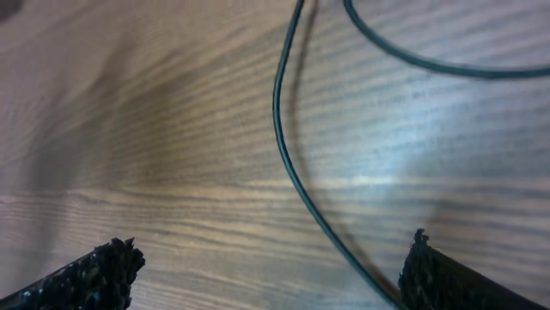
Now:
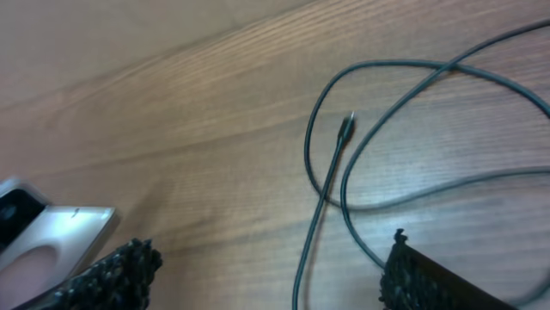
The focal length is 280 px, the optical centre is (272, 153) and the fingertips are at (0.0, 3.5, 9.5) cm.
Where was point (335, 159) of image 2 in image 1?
out of view
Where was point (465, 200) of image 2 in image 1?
out of view
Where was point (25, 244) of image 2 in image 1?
out of view
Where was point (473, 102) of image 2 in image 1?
out of view
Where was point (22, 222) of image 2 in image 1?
out of view
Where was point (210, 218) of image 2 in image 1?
[180, 47]
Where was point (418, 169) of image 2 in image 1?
out of view
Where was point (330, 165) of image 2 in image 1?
out of view
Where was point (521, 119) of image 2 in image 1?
out of view
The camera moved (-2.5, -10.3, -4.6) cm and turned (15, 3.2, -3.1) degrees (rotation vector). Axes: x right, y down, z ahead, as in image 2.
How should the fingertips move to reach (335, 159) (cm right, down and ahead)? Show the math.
Same point in image 1: out of view, so can't triangulate
Depth by eye ≈ 26.7 cm
Right of the camera = (x - centre x) × depth / focal length = (335 - 272) × 26.7 / 280 = 6.0 cm
Down from the camera = (y - centre y) × depth / focal length = (159 - 153) × 26.7 / 280 = 0.6 cm
Offset = (right, down, depth) - fingertips = (6.0, 0.6, 26.7) - (0.0, 3.5, 9.5) = (6.0, -2.9, 17.2) cm
Would closing now pinch that exact spot? no
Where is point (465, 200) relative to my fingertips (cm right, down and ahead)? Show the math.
Same point in image 1: out of view, so can't triangulate
Depth by eye ≈ 21.9 cm
Right of the camera ≈ 15.3 cm
Down from the camera ≈ 3.7 cm
Offset = (right, down, depth) - fingertips = (15.3, 3.7, 21.9) - (0.0, 3.5, 9.5) = (15.3, 0.2, 12.4) cm
Would closing now pinch that exact spot? no
